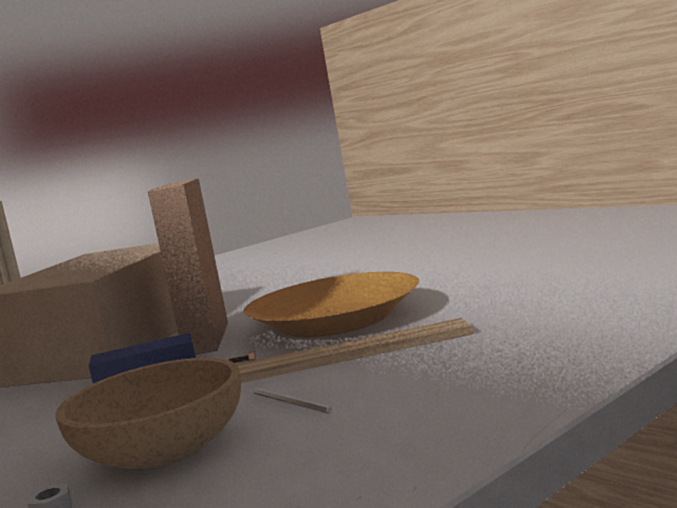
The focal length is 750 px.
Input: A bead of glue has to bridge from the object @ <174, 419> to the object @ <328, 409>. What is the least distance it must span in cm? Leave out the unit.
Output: 3.9
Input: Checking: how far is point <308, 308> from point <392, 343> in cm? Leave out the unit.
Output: 17.1
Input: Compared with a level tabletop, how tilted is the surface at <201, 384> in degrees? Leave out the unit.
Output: 67
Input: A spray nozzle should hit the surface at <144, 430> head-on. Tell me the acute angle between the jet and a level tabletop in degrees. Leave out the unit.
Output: 5
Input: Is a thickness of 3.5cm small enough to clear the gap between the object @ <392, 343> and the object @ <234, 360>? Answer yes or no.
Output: No
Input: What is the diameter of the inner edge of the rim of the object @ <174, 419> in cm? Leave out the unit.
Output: 9.5
